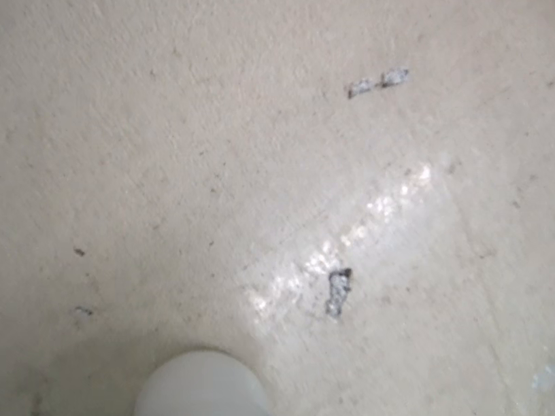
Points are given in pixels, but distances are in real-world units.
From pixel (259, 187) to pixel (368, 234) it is 3.0 cm.
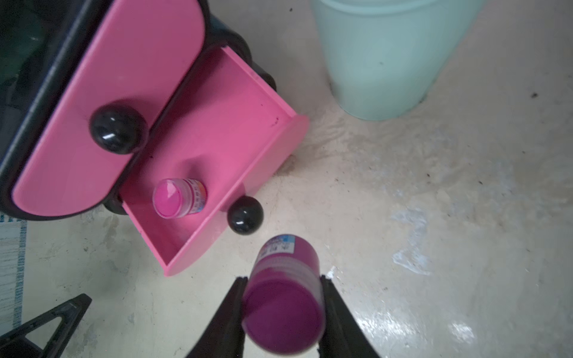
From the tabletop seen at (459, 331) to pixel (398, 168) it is 14.6 cm.
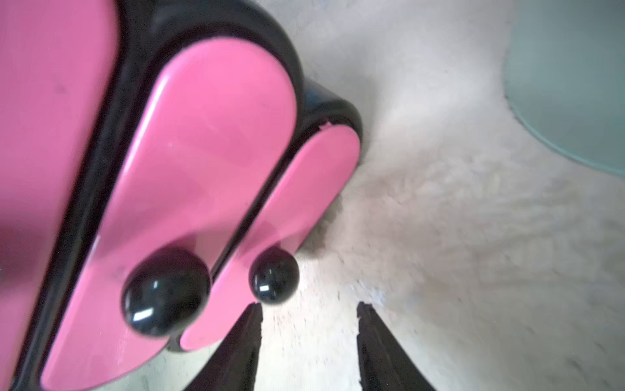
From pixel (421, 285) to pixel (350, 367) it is 6.5 cm.
